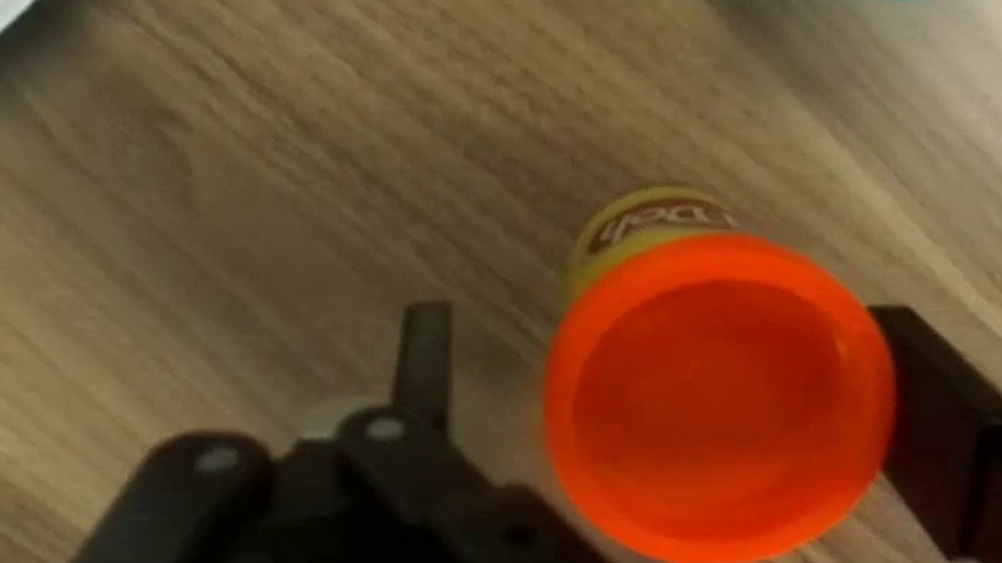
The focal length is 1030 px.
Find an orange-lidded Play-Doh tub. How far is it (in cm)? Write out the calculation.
Location: (719, 367)
Edge pixels: (569, 308), (862, 495)
Size in the image = sqrt((862 - 569)^2 + (495 - 308)^2) = 348 px
Real size: about 5.0 cm
Distance = focal length * real size / size in the image = 1030 * 5.0 / 348 = 14.8 cm
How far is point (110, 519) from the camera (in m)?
0.104
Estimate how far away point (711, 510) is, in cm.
15.1
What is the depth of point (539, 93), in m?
0.192
